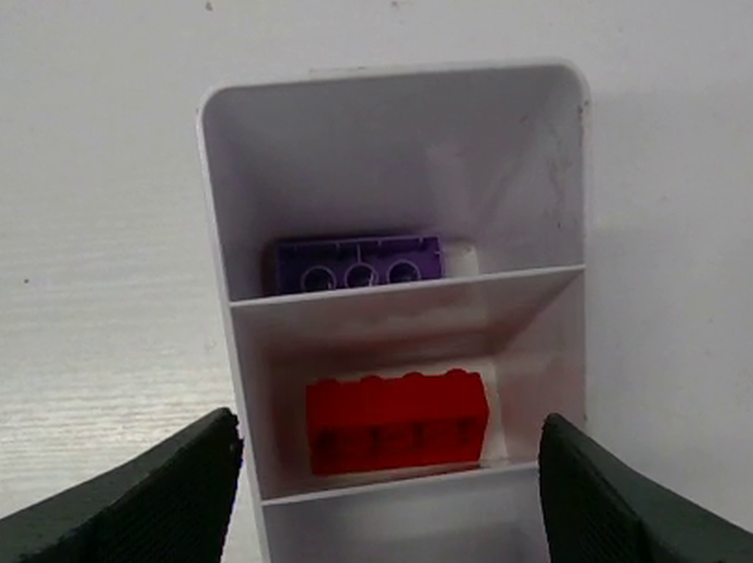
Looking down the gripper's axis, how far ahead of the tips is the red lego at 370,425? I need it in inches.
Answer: approx. 2.1 inches
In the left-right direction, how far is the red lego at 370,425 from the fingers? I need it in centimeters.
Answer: 1.0 centimeters to the left
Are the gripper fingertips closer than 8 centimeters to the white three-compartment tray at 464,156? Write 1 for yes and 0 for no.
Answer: 0
